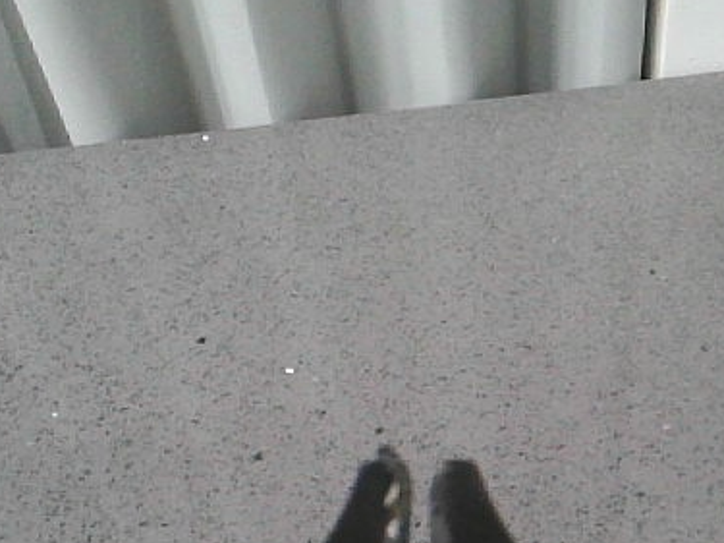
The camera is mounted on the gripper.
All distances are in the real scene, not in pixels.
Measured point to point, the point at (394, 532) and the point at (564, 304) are 43.0 cm apart.
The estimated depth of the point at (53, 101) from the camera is 69.2 cm.
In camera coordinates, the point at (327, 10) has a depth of 65.8 cm.
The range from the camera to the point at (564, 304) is 51.0 cm.
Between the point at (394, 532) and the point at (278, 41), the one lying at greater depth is the point at (278, 41).
